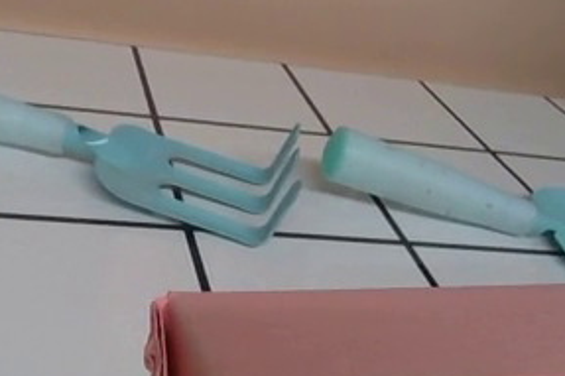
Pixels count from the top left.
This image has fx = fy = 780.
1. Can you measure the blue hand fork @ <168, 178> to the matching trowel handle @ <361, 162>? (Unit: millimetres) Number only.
86
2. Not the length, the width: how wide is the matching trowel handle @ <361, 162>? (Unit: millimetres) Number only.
23
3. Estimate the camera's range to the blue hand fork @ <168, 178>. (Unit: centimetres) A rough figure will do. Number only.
34
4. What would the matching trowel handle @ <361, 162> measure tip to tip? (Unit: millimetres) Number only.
111
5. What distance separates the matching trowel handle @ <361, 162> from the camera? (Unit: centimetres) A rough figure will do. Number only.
34
